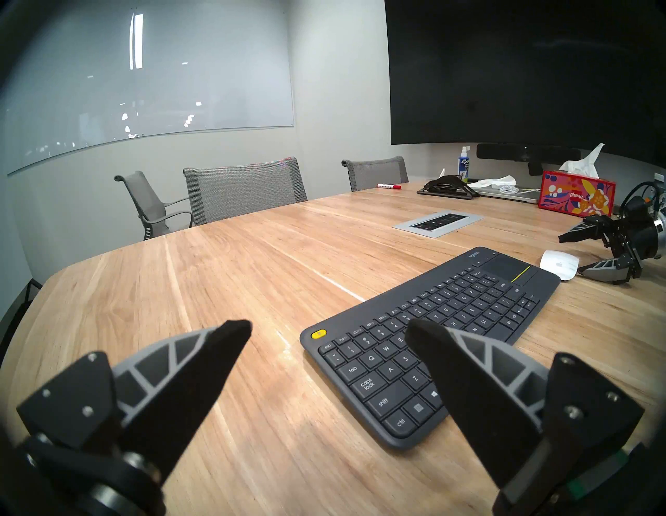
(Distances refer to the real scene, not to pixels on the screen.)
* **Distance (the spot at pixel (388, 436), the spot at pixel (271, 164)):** 1029 mm
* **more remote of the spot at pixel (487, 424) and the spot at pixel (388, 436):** the spot at pixel (388, 436)
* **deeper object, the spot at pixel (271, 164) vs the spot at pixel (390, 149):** the spot at pixel (390, 149)
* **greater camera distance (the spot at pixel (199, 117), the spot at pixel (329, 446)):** the spot at pixel (199, 117)
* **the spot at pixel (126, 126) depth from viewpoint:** 1797 mm
